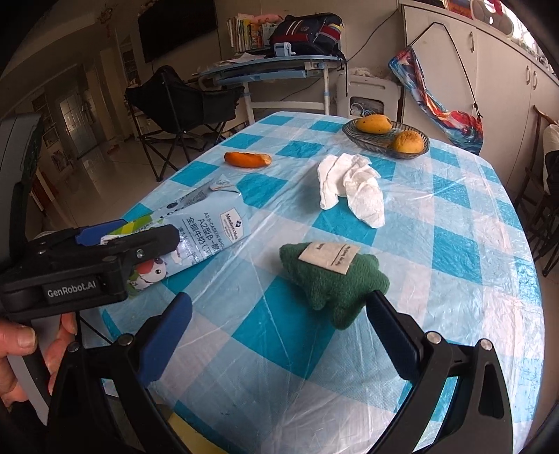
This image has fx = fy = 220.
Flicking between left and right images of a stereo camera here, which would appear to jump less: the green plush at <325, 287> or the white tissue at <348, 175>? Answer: the white tissue
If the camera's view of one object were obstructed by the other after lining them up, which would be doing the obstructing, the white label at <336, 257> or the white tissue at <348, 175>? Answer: the white label
